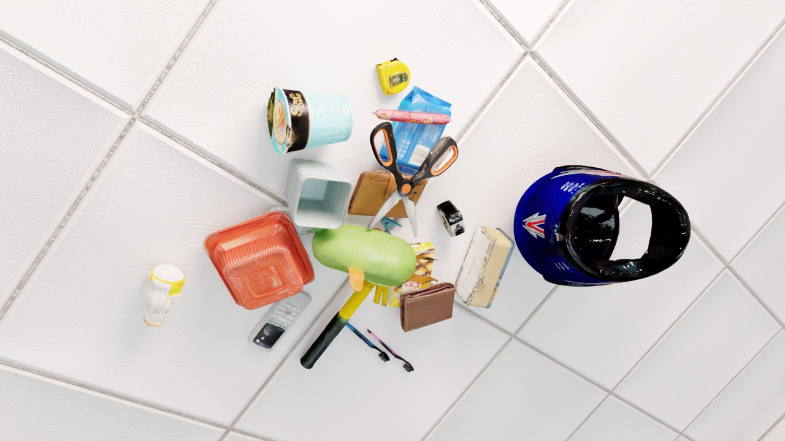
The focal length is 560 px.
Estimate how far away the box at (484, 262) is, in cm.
121.6
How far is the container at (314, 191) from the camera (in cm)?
98.1
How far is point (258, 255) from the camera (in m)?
0.98
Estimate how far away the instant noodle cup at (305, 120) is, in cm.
93.0
